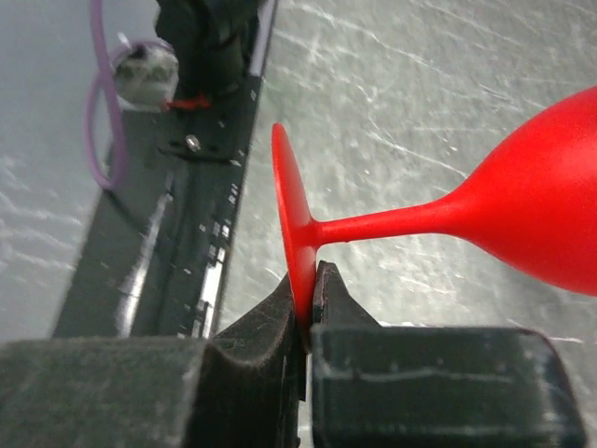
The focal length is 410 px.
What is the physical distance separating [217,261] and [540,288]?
29.5 cm

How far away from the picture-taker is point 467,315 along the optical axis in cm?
34.4

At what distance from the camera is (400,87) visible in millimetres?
452

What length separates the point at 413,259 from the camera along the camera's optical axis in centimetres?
36.4

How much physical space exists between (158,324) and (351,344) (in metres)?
0.32

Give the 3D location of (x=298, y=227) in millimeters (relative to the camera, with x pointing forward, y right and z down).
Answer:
(117, 0, 1)

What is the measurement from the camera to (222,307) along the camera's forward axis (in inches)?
13.36

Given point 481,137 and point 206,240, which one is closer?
point 206,240

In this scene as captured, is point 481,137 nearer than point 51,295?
No

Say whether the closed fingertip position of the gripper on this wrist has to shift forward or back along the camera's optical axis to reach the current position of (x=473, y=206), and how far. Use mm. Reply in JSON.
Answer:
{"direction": "back", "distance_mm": 24}

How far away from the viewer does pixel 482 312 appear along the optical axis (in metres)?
0.35

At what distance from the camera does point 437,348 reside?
3.3cm

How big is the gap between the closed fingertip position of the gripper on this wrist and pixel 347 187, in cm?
25.3

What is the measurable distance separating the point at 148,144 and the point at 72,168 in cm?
6.9

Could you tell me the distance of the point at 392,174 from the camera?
40.2 cm

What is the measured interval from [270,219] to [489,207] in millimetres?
266

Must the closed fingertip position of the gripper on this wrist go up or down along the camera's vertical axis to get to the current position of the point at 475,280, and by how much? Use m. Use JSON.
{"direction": "down", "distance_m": 0.034}

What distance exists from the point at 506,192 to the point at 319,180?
0.28 m

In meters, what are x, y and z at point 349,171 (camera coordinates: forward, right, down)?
(0.400, 0.051, -0.052)

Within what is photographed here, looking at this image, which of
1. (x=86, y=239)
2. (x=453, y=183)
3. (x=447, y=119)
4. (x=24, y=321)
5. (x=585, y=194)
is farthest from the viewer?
(x=447, y=119)

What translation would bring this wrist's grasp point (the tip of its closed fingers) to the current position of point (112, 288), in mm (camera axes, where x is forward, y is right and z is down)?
(188, -155, 34)

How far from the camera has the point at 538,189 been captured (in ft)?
0.37

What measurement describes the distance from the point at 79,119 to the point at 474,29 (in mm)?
472

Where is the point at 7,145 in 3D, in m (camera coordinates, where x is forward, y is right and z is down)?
(0.390, -0.265, -0.072)

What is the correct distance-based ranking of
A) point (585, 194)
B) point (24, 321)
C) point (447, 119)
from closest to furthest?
point (585, 194) < point (24, 321) < point (447, 119)

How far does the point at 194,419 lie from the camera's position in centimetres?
3.3
